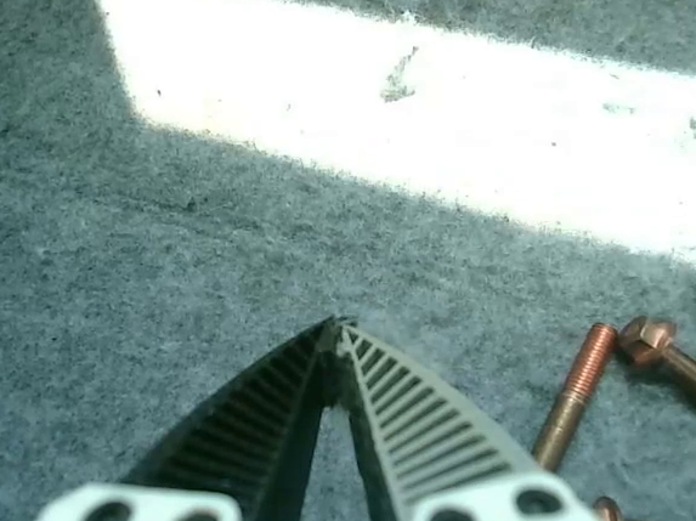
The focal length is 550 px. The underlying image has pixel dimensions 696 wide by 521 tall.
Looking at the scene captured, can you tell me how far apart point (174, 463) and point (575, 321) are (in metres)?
0.158

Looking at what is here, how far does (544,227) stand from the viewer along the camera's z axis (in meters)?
0.208

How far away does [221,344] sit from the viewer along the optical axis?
20.5 cm

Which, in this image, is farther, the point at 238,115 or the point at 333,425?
the point at 238,115

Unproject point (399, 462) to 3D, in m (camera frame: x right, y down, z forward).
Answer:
(0.008, 0.032, 0.087)

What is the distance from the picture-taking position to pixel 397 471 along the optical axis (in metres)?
0.085

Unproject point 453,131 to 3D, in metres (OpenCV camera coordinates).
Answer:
(0.042, -0.052, 0.219)

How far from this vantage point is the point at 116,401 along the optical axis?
203 millimetres

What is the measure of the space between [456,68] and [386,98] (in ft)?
0.103

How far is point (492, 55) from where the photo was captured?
22.6cm

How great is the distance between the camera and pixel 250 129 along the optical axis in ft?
0.737

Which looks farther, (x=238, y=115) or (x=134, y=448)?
(x=238, y=115)

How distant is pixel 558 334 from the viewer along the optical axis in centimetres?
19.8

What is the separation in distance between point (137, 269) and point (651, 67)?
220mm

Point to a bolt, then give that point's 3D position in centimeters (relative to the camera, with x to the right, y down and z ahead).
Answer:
[575, 394], at (7.7, 4.5, 18.6)

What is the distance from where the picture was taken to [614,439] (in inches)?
7.45

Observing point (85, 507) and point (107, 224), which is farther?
point (107, 224)

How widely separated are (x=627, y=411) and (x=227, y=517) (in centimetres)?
16.5
